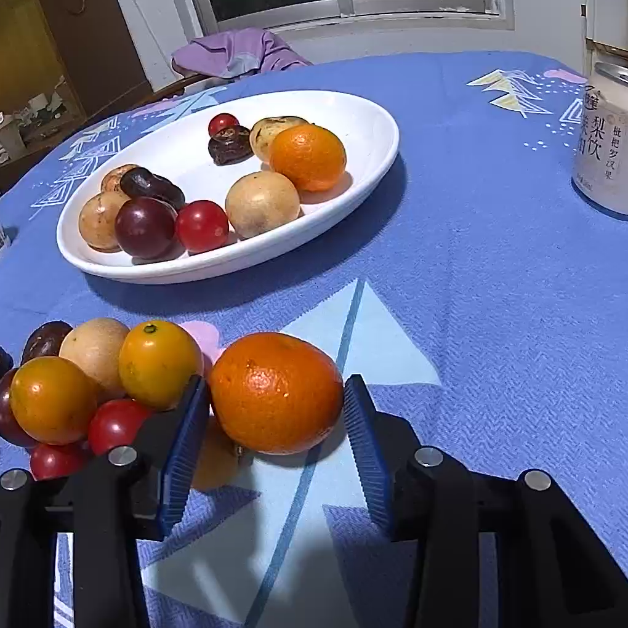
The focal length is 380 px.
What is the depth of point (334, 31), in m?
1.09
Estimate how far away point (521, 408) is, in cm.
12.0
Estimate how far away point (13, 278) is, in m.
0.29
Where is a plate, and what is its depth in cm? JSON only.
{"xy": [174, 151], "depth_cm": 34.1}
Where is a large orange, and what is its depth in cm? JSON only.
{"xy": [276, 392], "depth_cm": 11.2}
